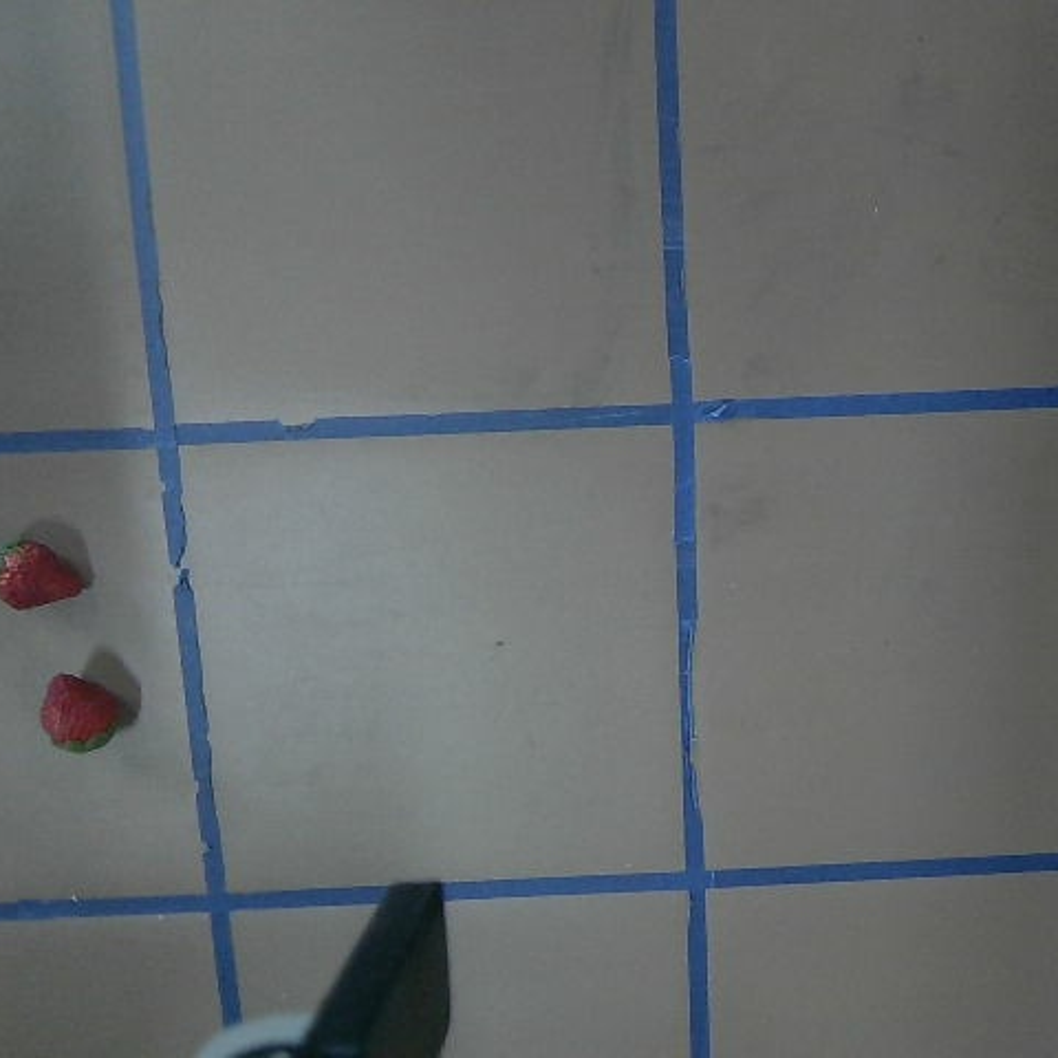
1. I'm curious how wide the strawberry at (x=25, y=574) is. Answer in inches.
1.3 inches
